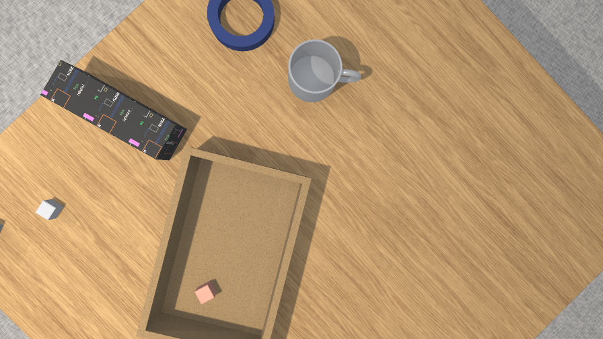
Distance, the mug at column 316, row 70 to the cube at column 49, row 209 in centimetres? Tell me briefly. The distance is about 50.2 centimetres.
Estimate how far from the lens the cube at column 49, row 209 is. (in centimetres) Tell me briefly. Close to 60.3 centimetres.
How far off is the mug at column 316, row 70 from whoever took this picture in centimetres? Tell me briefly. About 64.0 centimetres.
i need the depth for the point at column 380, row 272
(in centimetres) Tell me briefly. Estimated at 65.2 centimetres.
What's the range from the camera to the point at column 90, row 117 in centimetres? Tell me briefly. I'd say 56.2 centimetres.
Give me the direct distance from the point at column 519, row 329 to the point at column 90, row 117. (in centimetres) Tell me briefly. Around 81.4 centimetres, point to point.
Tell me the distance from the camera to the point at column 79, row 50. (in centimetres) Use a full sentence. The camera is 135.8 centimetres from the point at column 79, row 50.
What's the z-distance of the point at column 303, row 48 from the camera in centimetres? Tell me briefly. Close to 58.8 centimetres.
